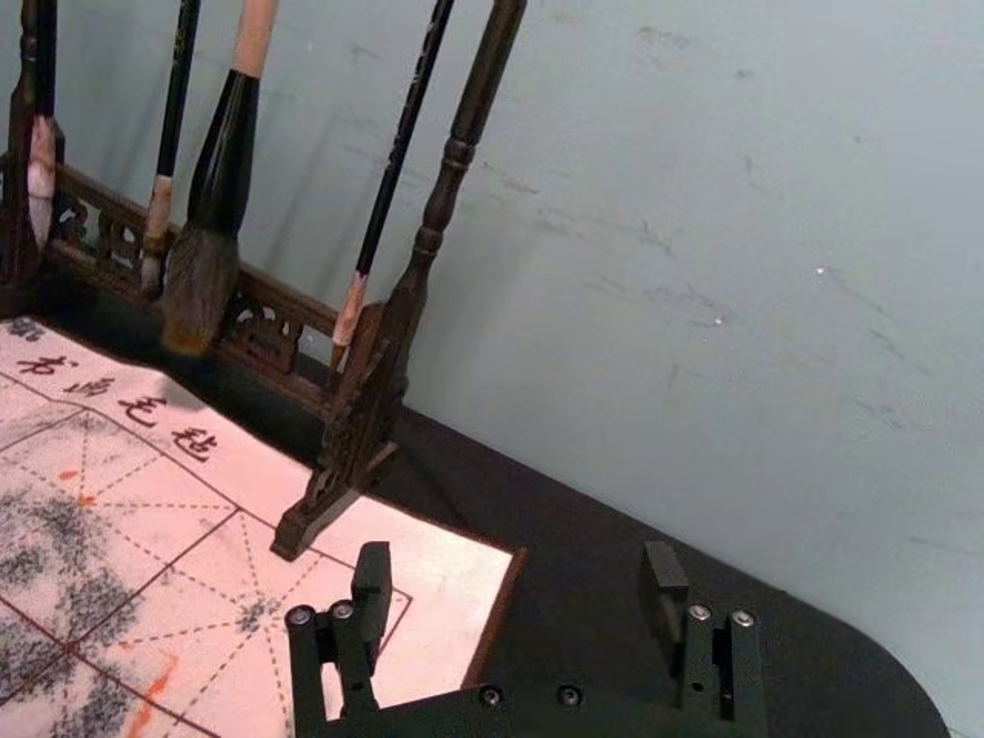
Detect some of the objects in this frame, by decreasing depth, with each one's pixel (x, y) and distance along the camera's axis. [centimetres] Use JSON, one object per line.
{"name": "dark wooden brush stand", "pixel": [93, 248], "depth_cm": 40.1}
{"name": "calligraphy brush", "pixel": [42, 156], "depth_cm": 32.1}
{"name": "calligraphy brush", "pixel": [159, 209], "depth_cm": 30.5}
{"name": "calligraphy brush", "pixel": [202, 265], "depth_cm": 28.7}
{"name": "white calligraphy mat", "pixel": [143, 592], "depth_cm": 25.1}

